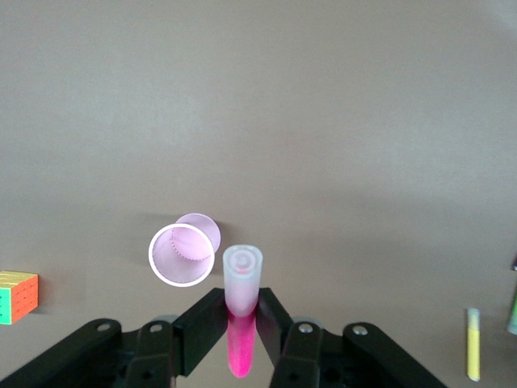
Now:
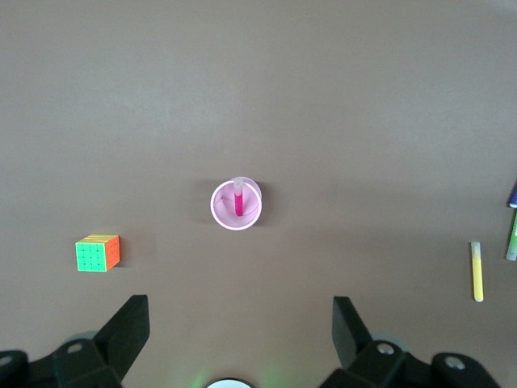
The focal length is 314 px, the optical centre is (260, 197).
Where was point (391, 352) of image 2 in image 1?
on the gripper
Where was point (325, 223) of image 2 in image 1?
[297, 276]
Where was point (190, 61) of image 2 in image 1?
[141, 66]
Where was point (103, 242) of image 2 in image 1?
[10, 286]
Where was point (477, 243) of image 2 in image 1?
[475, 311]
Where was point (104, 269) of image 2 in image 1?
[8, 321]
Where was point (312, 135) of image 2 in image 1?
[286, 168]
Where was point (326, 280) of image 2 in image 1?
hidden
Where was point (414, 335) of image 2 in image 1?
out of view
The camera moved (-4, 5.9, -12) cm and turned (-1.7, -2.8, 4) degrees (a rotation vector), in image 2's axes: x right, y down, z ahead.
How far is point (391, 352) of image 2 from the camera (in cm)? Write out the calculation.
Same point in image 1: it moves with the camera, so can't triangulate
Depth ≈ 10.3 cm
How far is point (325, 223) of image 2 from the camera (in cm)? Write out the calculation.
Same point in image 1: (297, 276)
Lens distortion: small
Without the rotation = (297, 276) rotated by (1.7, 2.8, -4) degrees = (317, 263)
Shift in y = 263 - 223 = 40 px
Pixels from centre = 263 - 197 = 66 px
Depth = (focal length * move down - pixels from centre * move ahead) / shift = (314 * 5.9 - 66 * (-12)) / 40 = (1852.6 - (-792)) / 40 = 2644.6 / 40 = 66.1 cm
